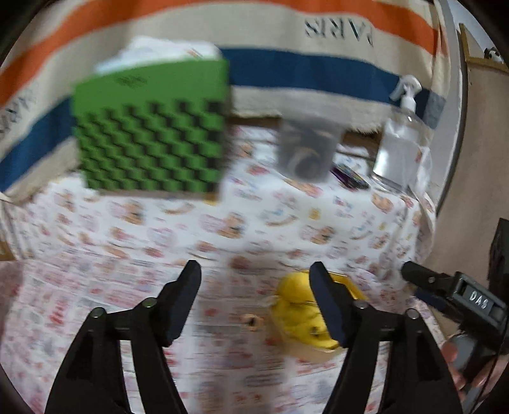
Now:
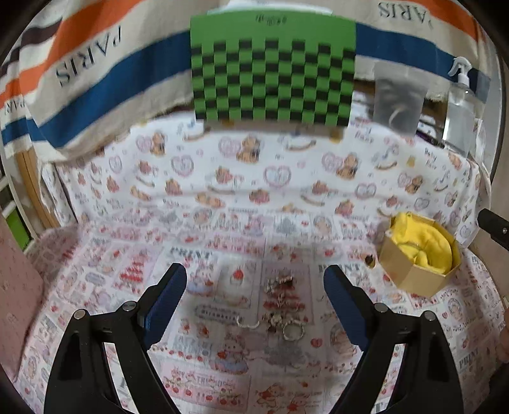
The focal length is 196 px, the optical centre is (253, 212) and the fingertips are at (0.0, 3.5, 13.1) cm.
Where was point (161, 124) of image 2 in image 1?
[68, 183]
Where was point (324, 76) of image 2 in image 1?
[183, 140]
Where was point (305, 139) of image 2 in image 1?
[180, 203]
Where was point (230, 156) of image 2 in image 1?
[119, 218]
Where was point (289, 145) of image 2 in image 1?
[166, 208]
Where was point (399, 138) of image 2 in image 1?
[297, 190]
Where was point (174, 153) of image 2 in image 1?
[80, 211]
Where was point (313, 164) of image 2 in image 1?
[193, 226]
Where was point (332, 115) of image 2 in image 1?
[196, 182]
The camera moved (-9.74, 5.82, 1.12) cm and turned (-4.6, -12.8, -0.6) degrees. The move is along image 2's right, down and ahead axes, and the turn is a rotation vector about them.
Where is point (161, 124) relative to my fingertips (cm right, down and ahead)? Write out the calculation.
Same point in image 1: (68, 183)
Lens distortion: too large to triangulate
Estimated depth: about 22.8 cm
Right of the camera: about -12.6 cm
Down from the camera: about -12.1 cm
From the fingertips = (right, down, depth) - fingertips = (-12.6, -12.1, 22.8) - (0.0, 3.5, 13.1) = (-12.6, -15.6, 9.7) cm
Would the fingertips close on that exact spot? no
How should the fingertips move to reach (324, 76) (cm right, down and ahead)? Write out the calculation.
Same point in image 1: (183, 140)
Lens distortion: too large to triangulate
Estimated depth: about 15.3 cm
Right of the camera: about 7.2 cm
Down from the camera: about -13.7 cm
From the fingertips = (right, down, depth) - fingertips = (7.2, -13.7, 15.3) - (0.0, 3.5, 13.1) = (7.2, -17.2, 2.2) cm
Would the fingertips close on that exact spot? no
